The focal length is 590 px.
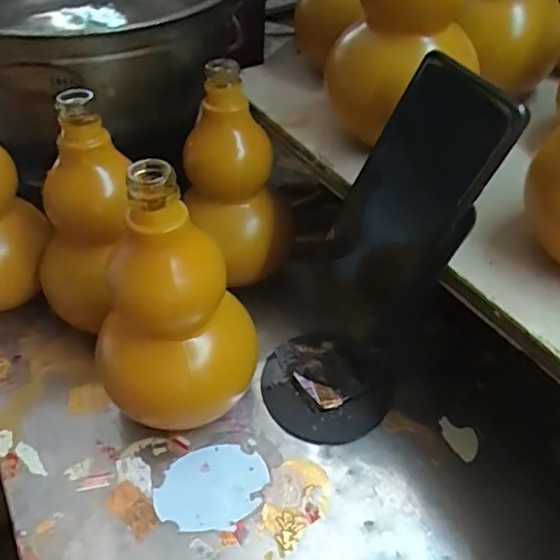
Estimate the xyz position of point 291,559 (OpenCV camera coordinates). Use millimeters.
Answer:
(6, 161, 343)

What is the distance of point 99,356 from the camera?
39.8 cm

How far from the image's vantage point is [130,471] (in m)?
0.378

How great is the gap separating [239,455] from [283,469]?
0.099 ft

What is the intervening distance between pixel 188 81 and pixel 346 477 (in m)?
0.341

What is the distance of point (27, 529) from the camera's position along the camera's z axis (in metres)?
0.351

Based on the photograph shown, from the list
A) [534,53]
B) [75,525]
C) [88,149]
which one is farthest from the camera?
[534,53]

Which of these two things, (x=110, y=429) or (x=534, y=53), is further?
(x=534, y=53)

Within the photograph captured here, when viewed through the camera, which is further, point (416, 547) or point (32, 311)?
point (32, 311)

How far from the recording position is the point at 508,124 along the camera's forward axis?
0.289 meters

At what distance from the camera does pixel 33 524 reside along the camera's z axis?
353 mm

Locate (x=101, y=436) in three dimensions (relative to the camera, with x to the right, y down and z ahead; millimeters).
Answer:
(-118, 103, 394)

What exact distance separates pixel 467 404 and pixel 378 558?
4.82 inches

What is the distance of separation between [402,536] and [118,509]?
0.563 feet

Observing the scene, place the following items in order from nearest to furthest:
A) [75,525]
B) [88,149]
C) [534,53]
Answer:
1. [75,525]
2. [88,149]
3. [534,53]

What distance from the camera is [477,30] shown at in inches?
17.57

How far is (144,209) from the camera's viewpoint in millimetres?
306

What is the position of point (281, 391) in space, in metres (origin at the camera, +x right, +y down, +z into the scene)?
(0.001, 0.079, 0.420)

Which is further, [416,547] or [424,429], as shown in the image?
[424,429]

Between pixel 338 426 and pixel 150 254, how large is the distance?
0.585 ft

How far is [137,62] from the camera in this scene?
45.2cm

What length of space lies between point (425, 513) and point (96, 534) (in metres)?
0.198

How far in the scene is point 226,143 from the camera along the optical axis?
17.24 inches
